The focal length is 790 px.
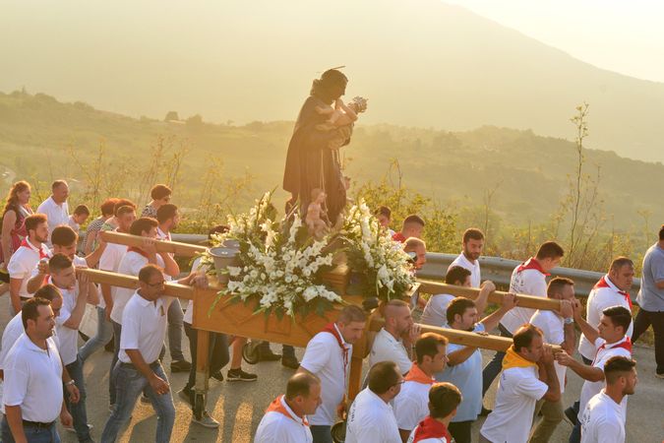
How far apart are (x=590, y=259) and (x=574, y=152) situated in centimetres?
4283

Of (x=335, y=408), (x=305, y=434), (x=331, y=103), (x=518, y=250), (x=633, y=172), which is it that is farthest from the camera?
(x=633, y=172)

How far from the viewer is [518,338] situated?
6.23 meters

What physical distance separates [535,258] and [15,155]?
41.7 m

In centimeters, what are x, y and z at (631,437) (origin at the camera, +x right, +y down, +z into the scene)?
(310, 224, 816)

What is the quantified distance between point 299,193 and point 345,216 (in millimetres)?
527

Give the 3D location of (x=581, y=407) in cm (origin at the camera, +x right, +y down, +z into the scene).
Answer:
(232, 172, 731)

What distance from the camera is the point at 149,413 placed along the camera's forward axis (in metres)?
7.90

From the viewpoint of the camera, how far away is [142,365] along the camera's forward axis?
6609 millimetres

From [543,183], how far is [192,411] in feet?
164

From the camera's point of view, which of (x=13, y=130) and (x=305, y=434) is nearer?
(x=305, y=434)

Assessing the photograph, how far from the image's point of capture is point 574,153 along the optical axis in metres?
54.7

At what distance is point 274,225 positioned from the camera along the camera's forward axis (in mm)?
7520

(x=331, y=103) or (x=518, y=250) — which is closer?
(x=331, y=103)

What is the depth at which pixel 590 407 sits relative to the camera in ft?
19.3

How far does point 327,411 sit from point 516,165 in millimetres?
52102

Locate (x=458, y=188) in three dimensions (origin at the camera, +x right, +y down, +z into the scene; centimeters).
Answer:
(797, -207, 4944)

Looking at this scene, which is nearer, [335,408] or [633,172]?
[335,408]

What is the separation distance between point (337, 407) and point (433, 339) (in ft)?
3.93

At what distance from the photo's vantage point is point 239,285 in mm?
7105

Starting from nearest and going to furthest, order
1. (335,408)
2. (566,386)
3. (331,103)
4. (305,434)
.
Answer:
(305,434)
(335,408)
(331,103)
(566,386)

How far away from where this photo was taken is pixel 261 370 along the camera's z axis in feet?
30.0

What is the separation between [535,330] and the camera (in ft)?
20.3
